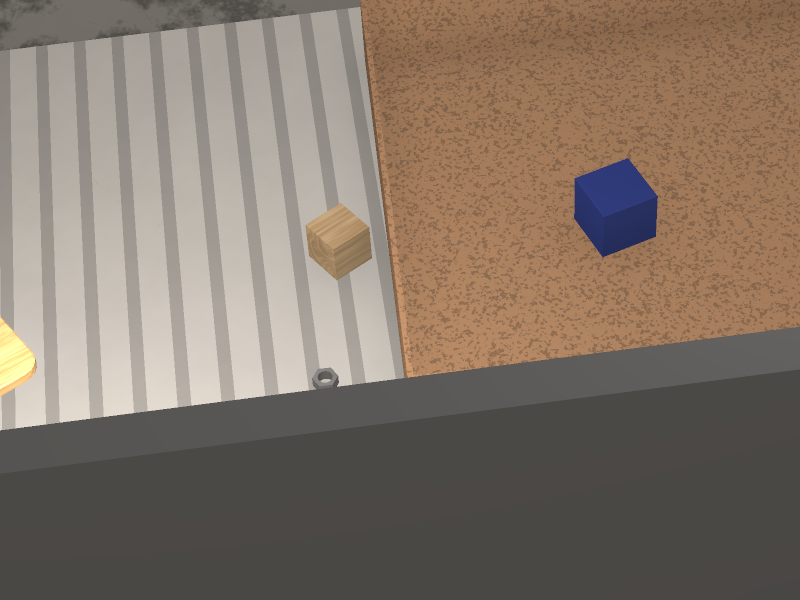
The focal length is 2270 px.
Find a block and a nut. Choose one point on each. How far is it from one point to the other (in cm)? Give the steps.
Block: at (338, 241), depth ≈ 164.8 cm
Nut: at (325, 375), depth ≈ 160.3 cm
Gap across the image ≈ 9.6 cm
Depth gap = 164.8 - 160.3 = 4.5 cm
Distance = √(gap across the image² + depth gap²) = √(9.6² + 4.5²) = 10.6 cm
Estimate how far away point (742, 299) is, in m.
1.632
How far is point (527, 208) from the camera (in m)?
1.702
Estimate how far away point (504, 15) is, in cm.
179.9
